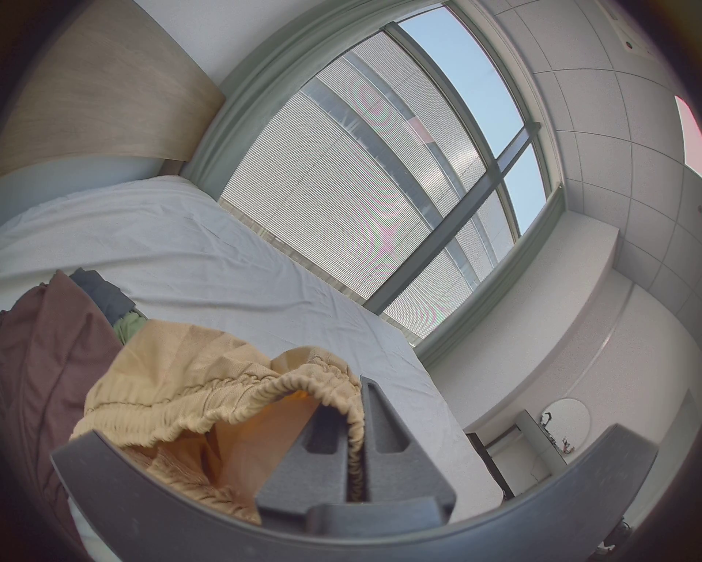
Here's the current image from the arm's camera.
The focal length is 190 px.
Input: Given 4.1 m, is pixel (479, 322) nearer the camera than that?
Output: Yes.
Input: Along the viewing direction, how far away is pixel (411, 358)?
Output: 125 cm.
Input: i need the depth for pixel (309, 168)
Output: 103 cm.
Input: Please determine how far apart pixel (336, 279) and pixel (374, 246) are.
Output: 37 cm.
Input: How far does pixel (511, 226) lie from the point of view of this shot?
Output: 160 cm.
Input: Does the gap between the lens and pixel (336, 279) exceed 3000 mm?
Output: No.
